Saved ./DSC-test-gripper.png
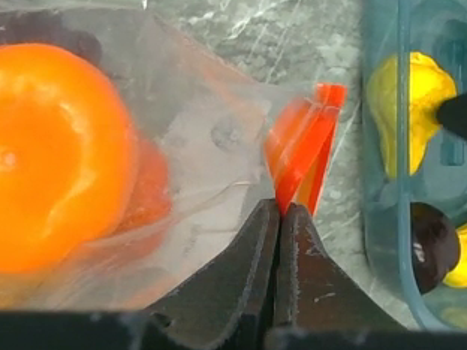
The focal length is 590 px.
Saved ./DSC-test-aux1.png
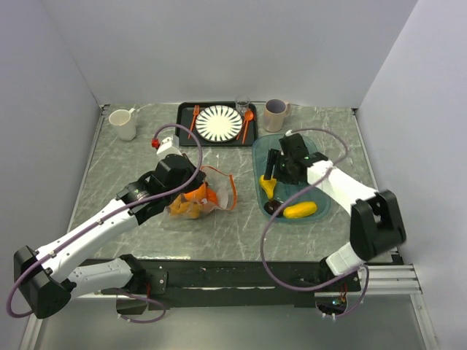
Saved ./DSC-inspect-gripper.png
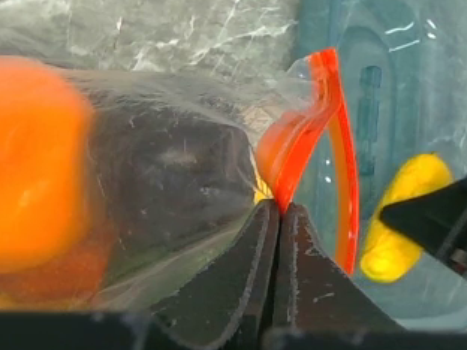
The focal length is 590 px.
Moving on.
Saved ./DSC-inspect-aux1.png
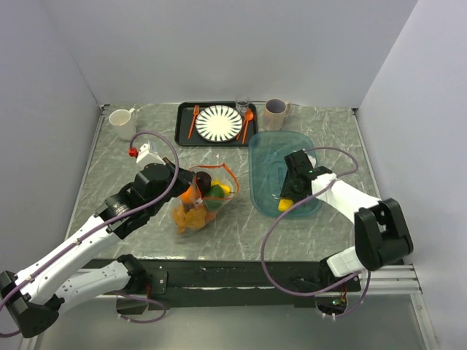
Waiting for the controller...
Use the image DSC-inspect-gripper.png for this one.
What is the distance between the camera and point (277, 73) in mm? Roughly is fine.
475

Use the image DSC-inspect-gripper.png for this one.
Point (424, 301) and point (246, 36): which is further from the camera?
point (424, 301)

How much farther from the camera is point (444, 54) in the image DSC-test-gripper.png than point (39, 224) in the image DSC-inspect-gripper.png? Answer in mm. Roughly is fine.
237

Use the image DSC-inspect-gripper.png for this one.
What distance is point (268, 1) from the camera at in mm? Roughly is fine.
473

